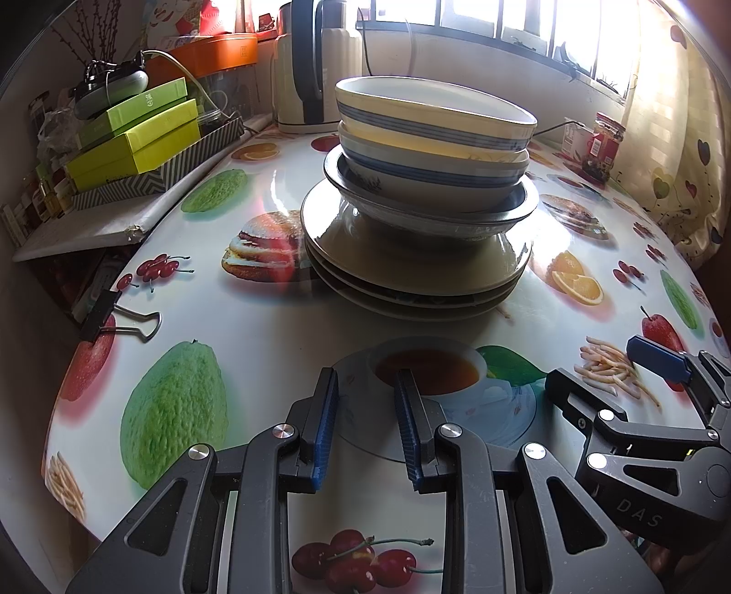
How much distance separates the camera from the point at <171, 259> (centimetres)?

19 cm

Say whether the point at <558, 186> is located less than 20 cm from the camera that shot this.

No

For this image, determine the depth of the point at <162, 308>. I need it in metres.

0.16 m

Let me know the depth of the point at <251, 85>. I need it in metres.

0.47 m

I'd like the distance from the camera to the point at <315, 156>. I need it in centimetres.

30 cm

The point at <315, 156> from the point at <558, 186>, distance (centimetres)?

33 cm

